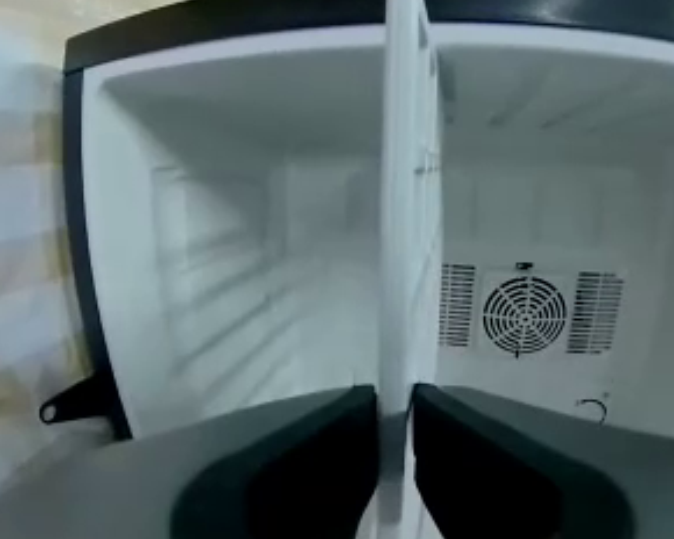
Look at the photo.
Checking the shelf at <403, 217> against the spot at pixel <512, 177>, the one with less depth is the shelf at <403, 217>.
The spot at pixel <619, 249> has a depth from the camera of 22.7 centimetres.
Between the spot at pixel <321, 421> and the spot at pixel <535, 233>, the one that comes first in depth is the spot at pixel <321, 421>.
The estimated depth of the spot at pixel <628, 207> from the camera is 21.6 centimetres.
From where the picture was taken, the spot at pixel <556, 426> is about 6.7 centimetres away.
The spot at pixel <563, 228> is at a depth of 23.8 centimetres.
